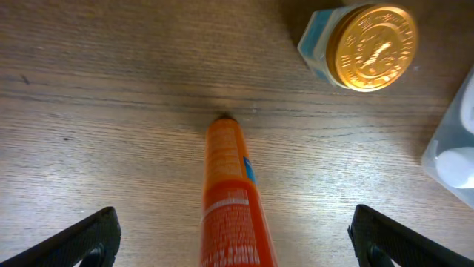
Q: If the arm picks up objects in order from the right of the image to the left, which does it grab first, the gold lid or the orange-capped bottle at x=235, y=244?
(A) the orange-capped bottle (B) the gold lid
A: B
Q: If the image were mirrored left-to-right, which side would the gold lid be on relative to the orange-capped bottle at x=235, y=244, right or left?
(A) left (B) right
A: A
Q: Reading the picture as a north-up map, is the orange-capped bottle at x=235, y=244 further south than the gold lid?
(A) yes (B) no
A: A
